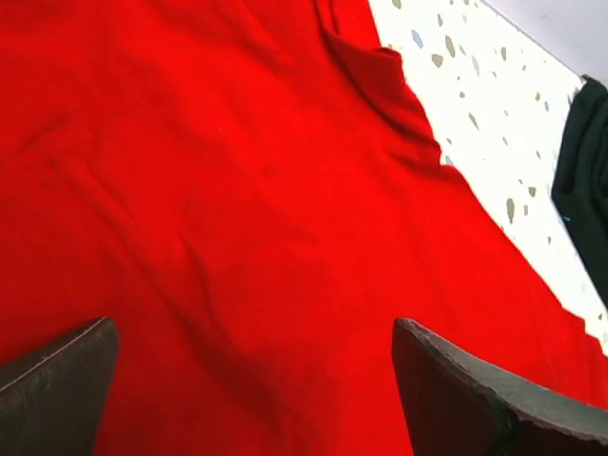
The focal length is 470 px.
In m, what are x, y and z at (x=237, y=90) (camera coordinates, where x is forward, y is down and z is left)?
(0.208, -0.060, 0.029)

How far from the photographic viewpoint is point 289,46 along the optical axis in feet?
0.782

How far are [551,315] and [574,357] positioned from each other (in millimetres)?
52

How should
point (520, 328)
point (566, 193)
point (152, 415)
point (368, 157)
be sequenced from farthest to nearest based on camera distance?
point (566, 193) → point (520, 328) → point (368, 157) → point (152, 415)

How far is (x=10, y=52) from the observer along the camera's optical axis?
145 millimetres

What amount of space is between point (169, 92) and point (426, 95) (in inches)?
8.20

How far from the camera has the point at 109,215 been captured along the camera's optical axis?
15.6 cm

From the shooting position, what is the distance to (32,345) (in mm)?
131

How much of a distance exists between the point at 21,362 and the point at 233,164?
4.61 inches

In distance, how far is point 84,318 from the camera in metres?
0.143

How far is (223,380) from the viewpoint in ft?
0.549

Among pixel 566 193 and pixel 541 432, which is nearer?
pixel 541 432

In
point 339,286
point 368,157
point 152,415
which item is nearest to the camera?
point 152,415

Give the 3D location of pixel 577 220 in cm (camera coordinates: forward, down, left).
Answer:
(46.6, -0.7, -26.2)

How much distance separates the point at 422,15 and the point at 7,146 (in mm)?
310

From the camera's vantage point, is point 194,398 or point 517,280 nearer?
point 194,398

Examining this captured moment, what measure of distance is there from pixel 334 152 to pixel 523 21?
42.8 centimetres

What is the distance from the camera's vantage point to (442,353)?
0.111 meters

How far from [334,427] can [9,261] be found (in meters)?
0.141

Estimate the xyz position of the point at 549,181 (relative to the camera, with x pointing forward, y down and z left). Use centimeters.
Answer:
(47.0, -4.5, -23.6)

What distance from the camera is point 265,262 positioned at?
197mm

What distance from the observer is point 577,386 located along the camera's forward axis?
40.4cm

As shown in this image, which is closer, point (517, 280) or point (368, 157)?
point (368, 157)
